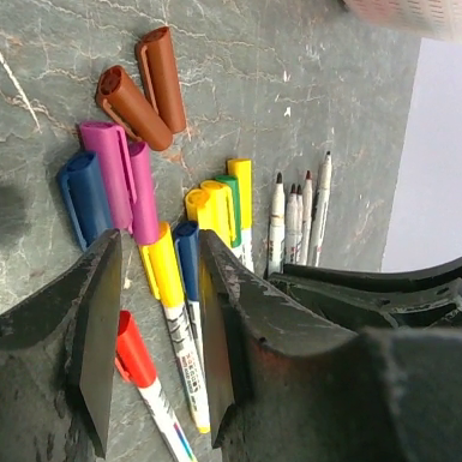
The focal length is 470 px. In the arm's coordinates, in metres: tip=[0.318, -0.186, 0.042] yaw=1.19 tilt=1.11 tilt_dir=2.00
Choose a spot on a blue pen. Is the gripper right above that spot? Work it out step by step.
Blue pen: pixel (79, 179)
Spot straight below the gripper: (102, 228)
Error right in the image: about -0.010 m
Error up in the image: about 0.019 m
Image right, in the arm's axes = (cos(yaw), sin(yaw)) = (cos(1.19), sin(1.19)) = (0.372, 0.928)
Image up, in the arm's axes = (-sin(yaw), cos(yaw)) = (-0.928, 0.372)
Move = error right * image right + error up * image up = -0.010 * (0.372, 0.928) + 0.019 * (-0.928, 0.372) = (-0.021, -0.002) m
Target = tip + move = (0.318, -0.186) + (-0.021, -0.002) = (0.297, -0.188) m
Distance to move = sqrt((-0.021)^2 + (-0.002)^2) = 0.021 m
Lined up (within 0.02 m)? 0.021 >= 0.02, so no
